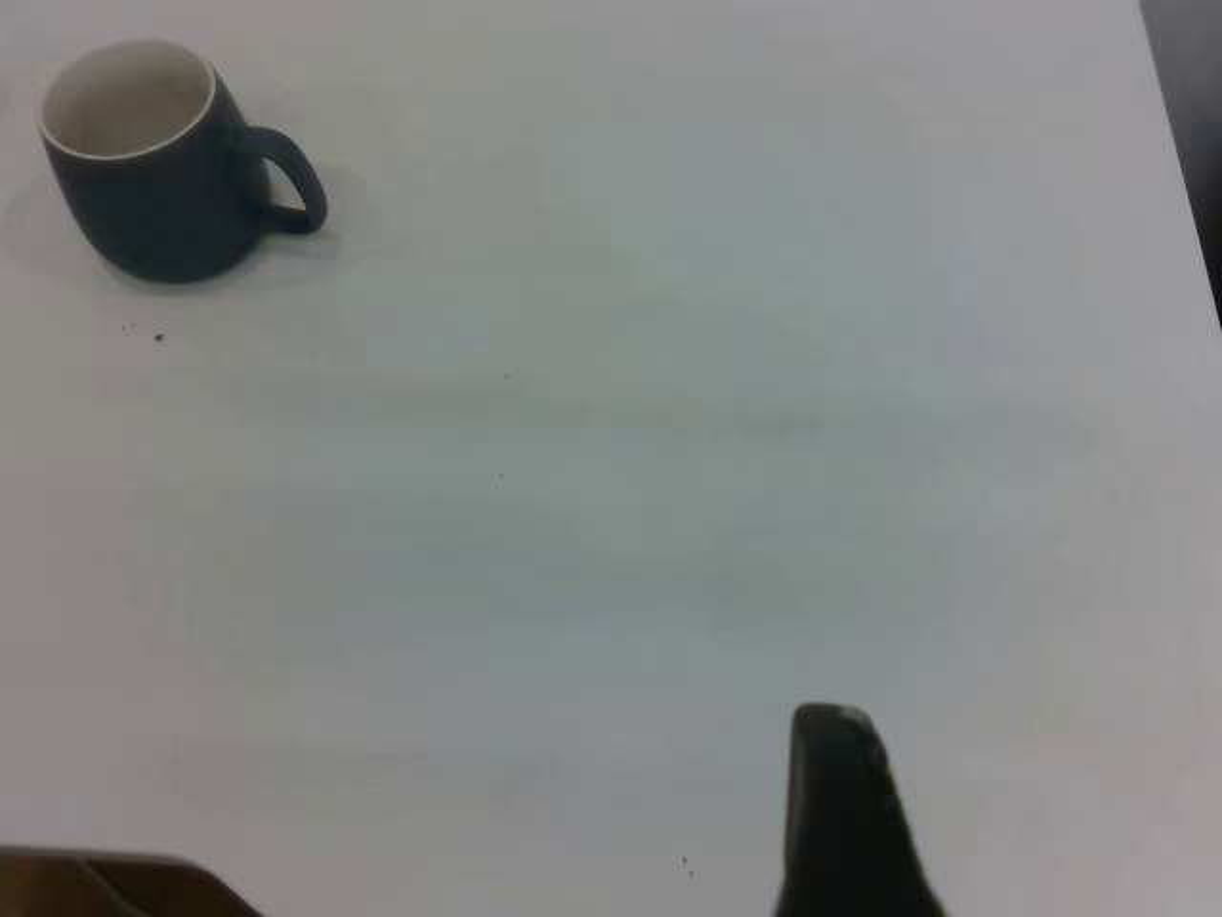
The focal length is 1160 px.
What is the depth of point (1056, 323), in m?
0.566
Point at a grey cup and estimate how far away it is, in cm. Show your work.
Pixel: (153, 163)
Edge pixels: (68, 202), (245, 122)
Size in pixels = √((245 − 68)² + (202 − 122)²) = 194 px
Actual size ≈ 9.0 cm
Distance from the camera = focal length × actual size / size in pixels = 1160 × 9.0 / 194 = 53.8 cm
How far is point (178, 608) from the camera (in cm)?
50.3
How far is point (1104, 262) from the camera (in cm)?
58.4
